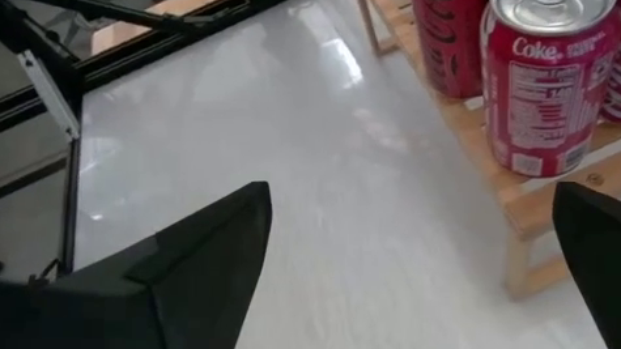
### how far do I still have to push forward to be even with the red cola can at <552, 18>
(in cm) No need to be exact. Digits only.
10

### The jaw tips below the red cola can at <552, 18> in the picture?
yes

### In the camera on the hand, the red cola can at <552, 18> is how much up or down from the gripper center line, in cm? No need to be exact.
up by 4

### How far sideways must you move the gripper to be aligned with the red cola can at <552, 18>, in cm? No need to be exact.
right by 7

